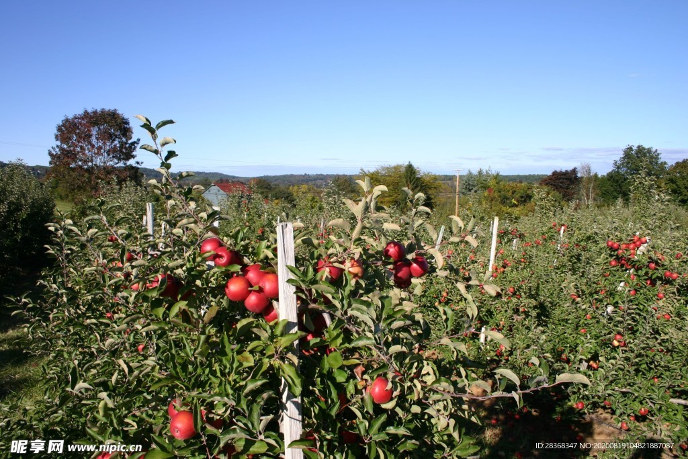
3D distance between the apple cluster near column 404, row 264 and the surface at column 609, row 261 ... 7.3 feet
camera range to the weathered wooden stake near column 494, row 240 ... 14.9 feet
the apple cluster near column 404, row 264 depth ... 5.6 feet
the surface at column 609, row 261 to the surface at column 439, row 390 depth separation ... 5.5 feet
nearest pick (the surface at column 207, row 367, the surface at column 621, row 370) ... the surface at column 207, row 367
